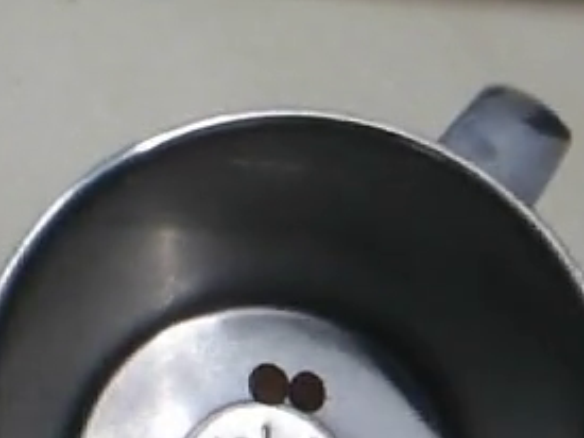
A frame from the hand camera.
In camera coordinates, the spot at pixel (349, 64) has a depth of 24 centimetres.
In camera coordinates, the spot at pixel (572, 211) has a depth of 23 centimetres.
In camera coordinates, the spot at pixel (451, 18) has a depth of 25 centimetres.
In camera coordinates, the spot at pixel (391, 69) has a depth of 24 centimetres.
In camera coordinates, the spot at pixel (181, 107) has a depth of 24 centimetres.
In camera coordinates, the spot at pixel (453, 24) has a depth of 25 centimetres.
